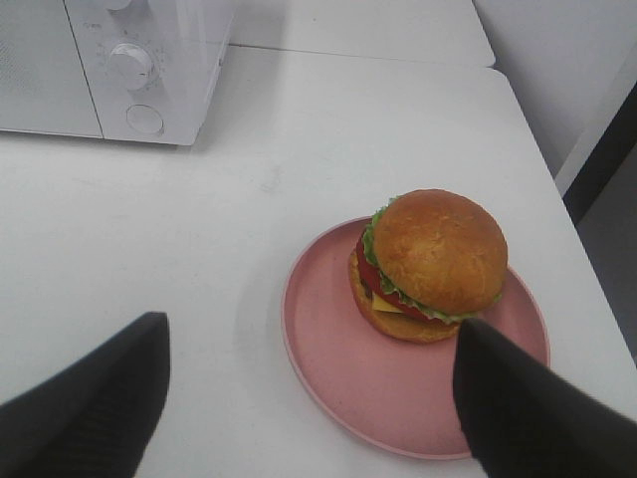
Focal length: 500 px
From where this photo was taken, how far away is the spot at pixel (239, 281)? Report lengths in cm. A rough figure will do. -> about 41 cm
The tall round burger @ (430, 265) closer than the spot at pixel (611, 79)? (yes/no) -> yes
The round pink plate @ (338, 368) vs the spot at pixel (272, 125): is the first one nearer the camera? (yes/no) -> yes
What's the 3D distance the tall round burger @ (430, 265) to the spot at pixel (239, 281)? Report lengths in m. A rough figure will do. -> about 0.17 m
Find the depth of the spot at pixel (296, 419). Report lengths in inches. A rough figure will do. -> about 13 in
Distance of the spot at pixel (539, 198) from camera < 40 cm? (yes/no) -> no
